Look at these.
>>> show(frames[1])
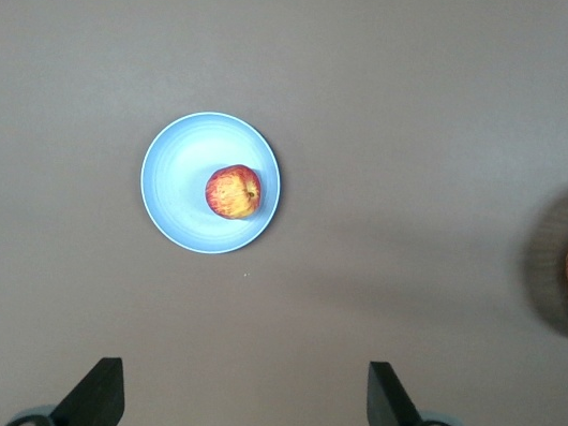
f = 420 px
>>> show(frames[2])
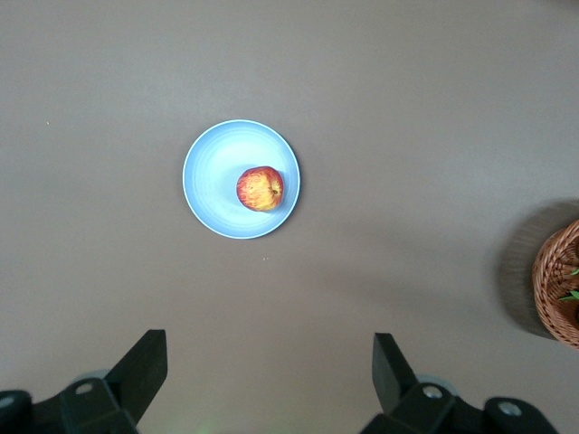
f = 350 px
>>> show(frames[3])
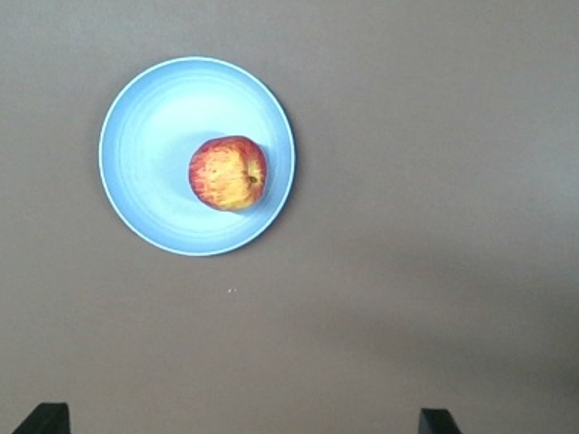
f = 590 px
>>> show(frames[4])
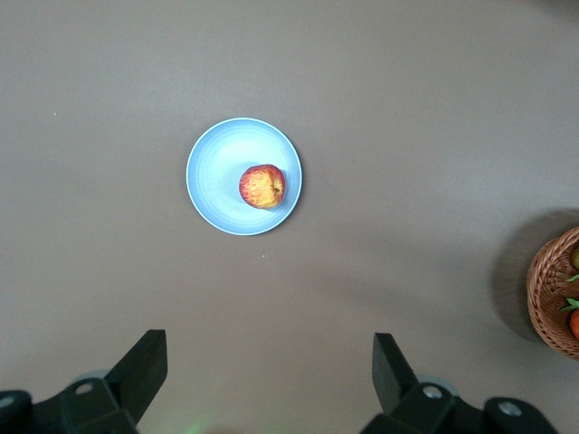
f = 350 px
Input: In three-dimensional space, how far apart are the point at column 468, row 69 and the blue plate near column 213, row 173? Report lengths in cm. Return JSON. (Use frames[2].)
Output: {"value_cm": 45.6}
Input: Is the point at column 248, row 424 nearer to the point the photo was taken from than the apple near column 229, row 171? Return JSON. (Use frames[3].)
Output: {"value": false}
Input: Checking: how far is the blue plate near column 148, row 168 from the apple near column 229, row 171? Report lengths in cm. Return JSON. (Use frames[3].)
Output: {"value_cm": 11.6}
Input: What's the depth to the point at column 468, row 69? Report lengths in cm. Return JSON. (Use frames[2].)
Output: {"value_cm": 56.5}
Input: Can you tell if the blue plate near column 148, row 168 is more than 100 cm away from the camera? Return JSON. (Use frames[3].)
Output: {"value": false}
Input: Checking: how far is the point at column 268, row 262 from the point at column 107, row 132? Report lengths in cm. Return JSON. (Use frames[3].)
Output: {"value_cm": 21.5}
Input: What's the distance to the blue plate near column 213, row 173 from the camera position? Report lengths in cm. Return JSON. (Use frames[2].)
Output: {"value_cm": 60.8}
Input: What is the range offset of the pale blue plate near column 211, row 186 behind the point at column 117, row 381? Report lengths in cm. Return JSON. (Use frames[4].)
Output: {"value_cm": 50.6}
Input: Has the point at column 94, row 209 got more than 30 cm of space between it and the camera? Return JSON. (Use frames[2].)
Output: {"value": true}
